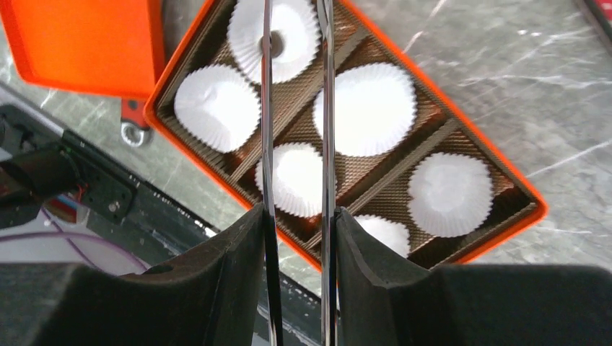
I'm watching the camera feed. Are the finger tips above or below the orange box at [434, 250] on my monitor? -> Above
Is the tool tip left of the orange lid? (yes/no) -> No
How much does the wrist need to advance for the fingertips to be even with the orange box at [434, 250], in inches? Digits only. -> 2.5
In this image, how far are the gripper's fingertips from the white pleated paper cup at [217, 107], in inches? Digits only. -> 8.9
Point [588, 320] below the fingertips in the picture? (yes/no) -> Yes
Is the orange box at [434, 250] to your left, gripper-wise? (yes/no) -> No
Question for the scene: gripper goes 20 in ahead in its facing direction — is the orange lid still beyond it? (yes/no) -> No
